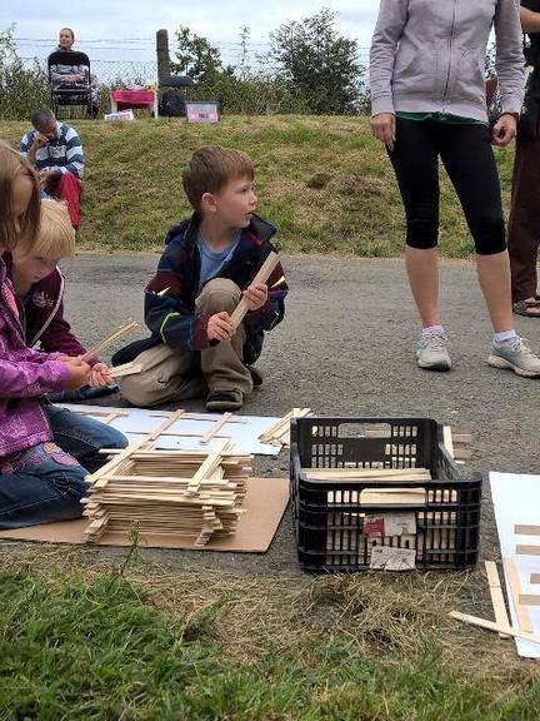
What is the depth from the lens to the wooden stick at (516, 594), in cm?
261.2
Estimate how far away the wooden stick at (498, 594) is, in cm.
259.4
